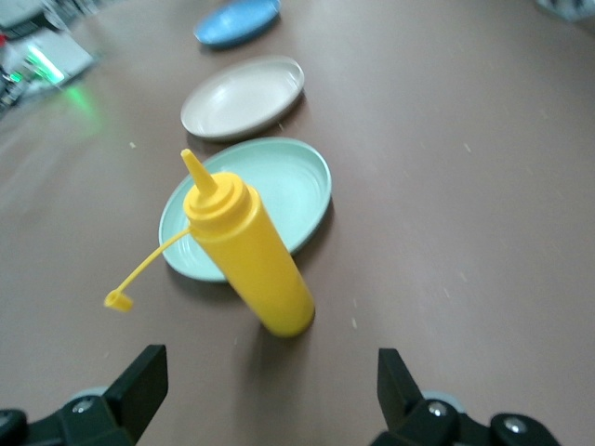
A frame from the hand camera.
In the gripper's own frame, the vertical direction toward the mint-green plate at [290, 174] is up.
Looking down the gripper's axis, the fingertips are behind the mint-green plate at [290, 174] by 0.269 m.
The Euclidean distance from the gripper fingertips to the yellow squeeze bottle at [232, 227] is 0.074 m.
